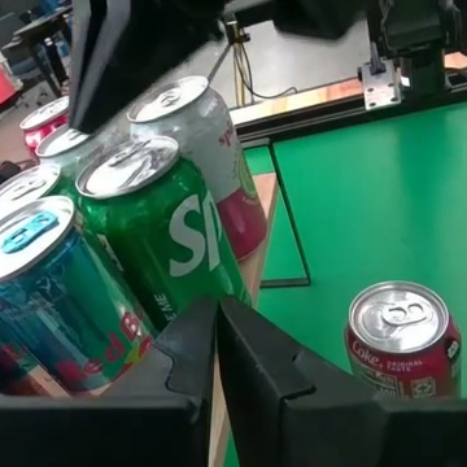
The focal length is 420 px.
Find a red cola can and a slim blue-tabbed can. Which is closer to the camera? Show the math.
Red cola can: at (401, 330), depth ~ 24.2 cm
Slim blue-tabbed can: at (38, 276), depth ~ 14.8 cm
Compare the depths: 14.8 < 24.2
Answer: slim blue-tabbed can
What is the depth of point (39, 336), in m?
0.16
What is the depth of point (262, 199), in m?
0.36
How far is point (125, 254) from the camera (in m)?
0.20
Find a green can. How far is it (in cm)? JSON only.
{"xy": [148, 206], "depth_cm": 19.0}
